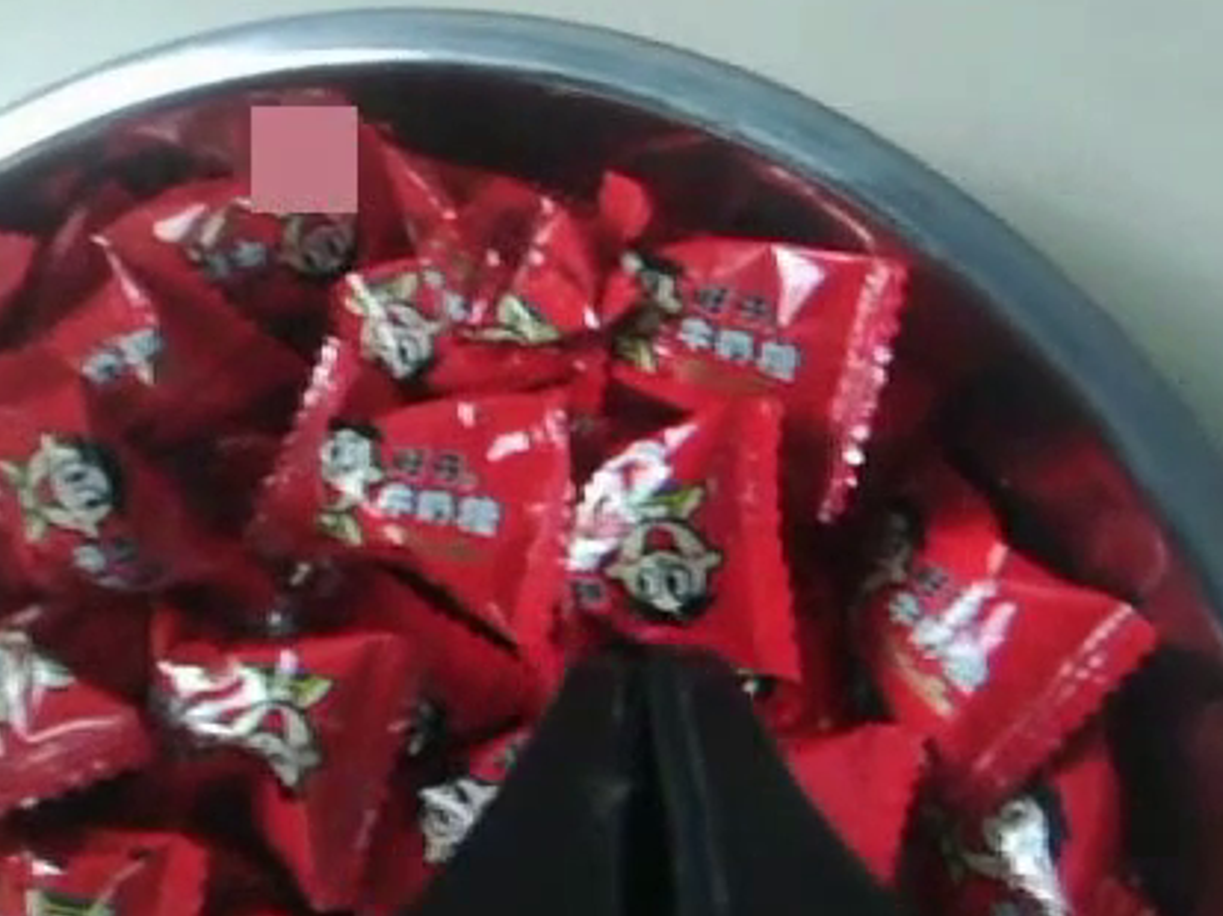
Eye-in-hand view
How much is the width of the red candy @ x=997, y=654 (cm)? -> Maybe 2.9 cm.
For this image, determine the depth of the red candy @ x=997, y=654. I need it in cm. -> It's about 15.8 cm away.
